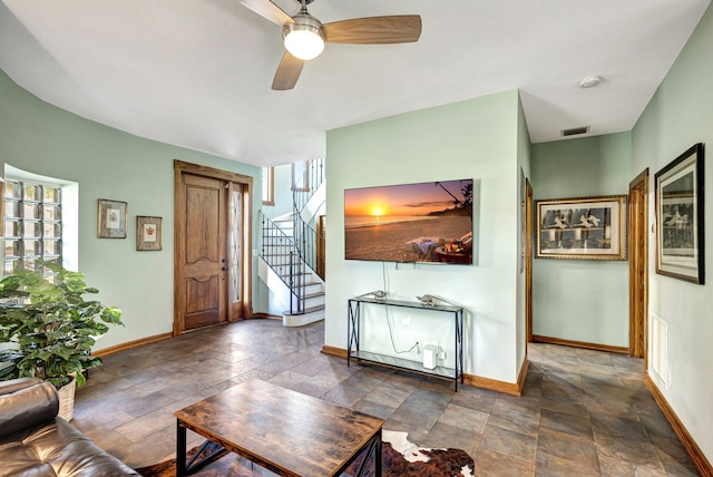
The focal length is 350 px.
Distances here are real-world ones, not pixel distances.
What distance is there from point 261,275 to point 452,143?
161 inches

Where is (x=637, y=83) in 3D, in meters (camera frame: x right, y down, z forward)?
(2.39, -1.32, 2.93)

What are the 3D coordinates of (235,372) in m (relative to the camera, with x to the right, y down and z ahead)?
(-1.24, 1.38, 3.54)

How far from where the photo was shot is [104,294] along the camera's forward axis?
410 cm

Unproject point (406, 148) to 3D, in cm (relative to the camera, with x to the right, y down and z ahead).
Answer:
(52, -94, 363)

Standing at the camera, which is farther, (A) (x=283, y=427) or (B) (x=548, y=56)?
(B) (x=548, y=56)

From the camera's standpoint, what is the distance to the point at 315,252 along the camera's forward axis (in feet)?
25.3

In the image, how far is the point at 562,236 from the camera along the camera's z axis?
4.50 m

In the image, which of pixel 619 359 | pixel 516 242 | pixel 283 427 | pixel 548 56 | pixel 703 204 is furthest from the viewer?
pixel 619 359

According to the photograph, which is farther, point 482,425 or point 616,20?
point 482,425

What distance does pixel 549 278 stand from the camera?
4.59m

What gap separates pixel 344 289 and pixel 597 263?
125 inches

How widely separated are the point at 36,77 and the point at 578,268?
600 centimetres

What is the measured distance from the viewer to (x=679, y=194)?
2.44 meters

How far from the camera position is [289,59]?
2.16 m

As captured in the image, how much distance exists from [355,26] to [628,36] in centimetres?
185

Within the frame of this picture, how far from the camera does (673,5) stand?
1.98 meters

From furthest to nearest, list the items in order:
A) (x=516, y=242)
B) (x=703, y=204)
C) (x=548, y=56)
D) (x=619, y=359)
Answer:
(x=619, y=359) → (x=516, y=242) → (x=548, y=56) → (x=703, y=204)

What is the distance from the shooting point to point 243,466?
2.08 m

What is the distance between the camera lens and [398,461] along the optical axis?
2.09 m

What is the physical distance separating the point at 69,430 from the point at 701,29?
4108 mm

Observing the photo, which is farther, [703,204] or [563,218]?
[563,218]

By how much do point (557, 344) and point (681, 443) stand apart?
2.22m
